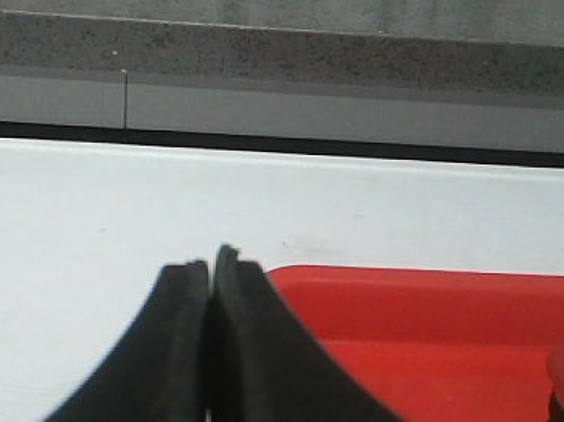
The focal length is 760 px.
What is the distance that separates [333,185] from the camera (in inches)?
21.15

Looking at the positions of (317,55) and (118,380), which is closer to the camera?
(118,380)

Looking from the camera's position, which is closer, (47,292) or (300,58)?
(47,292)

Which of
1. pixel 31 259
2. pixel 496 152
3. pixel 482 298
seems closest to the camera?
pixel 482 298

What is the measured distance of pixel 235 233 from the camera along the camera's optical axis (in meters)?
0.471

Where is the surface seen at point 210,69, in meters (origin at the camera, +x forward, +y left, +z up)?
(0.527, 0.050, 0.100)

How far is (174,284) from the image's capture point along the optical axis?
0.113 m

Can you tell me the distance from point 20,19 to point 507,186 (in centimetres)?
35.9

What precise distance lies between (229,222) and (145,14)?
16.2 centimetres

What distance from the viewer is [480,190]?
0.551 metres

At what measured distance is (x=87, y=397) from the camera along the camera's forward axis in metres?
0.080

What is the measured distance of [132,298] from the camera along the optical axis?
0.408m

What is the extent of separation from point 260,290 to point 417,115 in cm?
47.6

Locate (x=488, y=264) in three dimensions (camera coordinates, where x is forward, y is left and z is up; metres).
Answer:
(0.473, -0.122, -0.031)

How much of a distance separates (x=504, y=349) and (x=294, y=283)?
111 millimetres

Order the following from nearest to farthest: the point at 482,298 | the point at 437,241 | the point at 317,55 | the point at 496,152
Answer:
the point at 482,298 → the point at 437,241 → the point at 317,55 → the point at 496,152

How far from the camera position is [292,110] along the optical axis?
1.833 feet

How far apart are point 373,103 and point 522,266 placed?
158 millimetres

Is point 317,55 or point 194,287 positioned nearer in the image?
point 194,287

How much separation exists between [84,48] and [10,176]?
0.332 ft

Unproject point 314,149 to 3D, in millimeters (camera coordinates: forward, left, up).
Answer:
(580, -25, 47)

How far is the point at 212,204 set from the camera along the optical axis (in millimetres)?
498

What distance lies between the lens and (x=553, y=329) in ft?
1.335
